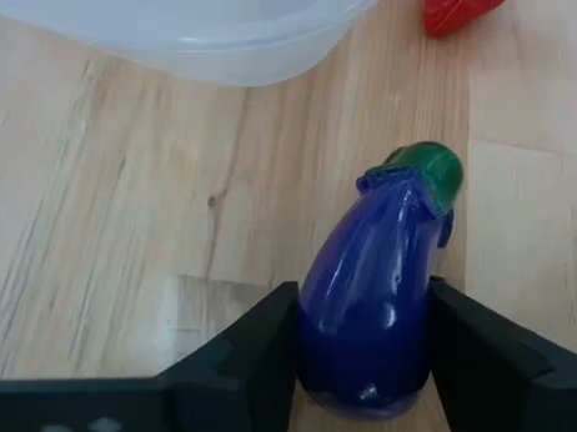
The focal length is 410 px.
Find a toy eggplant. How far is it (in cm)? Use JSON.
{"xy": [362, 311], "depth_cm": 8.2}
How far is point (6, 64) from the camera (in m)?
0.13
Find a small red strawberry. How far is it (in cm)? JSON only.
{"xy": [455, 18], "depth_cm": 14.0}
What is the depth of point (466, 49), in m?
0.15
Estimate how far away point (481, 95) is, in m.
0.14
